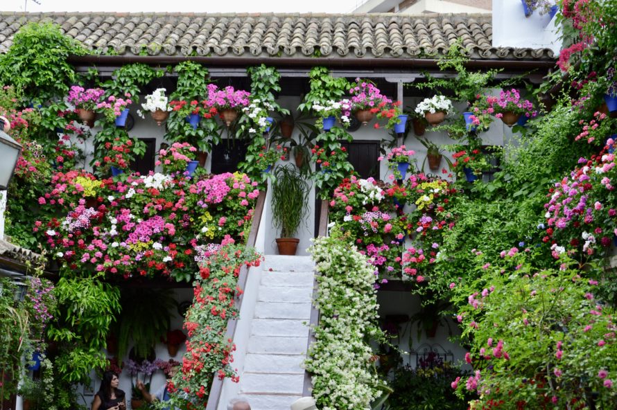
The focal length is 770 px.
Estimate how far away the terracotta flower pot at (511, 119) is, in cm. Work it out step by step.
Endpoints: (502, 114), (517, 120)
Physical size ≈ 26.0 cm
Apparent size = sqrt((517 - 502)^2 + (120 - 114)^2) = 16 px
Depth = focal length * physical size / apparent size = 770 * 26.0 / 16 = 1251.2 cm
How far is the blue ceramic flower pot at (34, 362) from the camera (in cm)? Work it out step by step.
Endpoints: (37, 351), (32, 371)
Physical size ≈ 28.4 cm
Apparent size = sqrt((37 - 32)^2 + (371 - 351)^2) = 21 px
Depth = focal length * physical size / apparent size = 770 * 28.4 / 21 = 1041.3 cm
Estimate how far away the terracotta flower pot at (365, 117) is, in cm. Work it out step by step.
Endpoints: (355, 116), (373, 116)
Physical size ≈ 27.8 cm
Apparent size = 373 - 355 = 18 px
Depth = focal length * physical size / apparent size = 770 * 27.8 / 18 = 1189.2 cm
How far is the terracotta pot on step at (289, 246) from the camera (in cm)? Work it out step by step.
Endpoints: (275, 241), (299, 241)
Physical size ≈ 38.0 cm
Apparent size = 299 - 275 = 24 px
Depth = focal length * physical size / apparent size = 770 * 38.0 / 24 = 1219.2 cm
